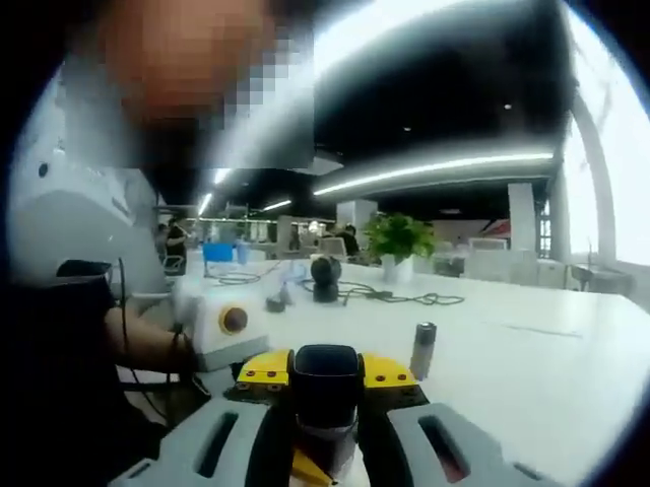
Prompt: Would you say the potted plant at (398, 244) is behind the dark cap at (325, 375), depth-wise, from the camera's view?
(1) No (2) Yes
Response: 2

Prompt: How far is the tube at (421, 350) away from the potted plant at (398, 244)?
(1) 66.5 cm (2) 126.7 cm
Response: 1

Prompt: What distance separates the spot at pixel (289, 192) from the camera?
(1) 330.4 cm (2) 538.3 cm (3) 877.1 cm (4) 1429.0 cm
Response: 2

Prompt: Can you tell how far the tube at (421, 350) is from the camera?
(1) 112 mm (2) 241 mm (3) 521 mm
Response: 2

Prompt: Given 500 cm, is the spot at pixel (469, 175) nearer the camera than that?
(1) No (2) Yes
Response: 2

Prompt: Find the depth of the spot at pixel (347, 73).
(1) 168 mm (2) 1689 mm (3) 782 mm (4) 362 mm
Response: 2

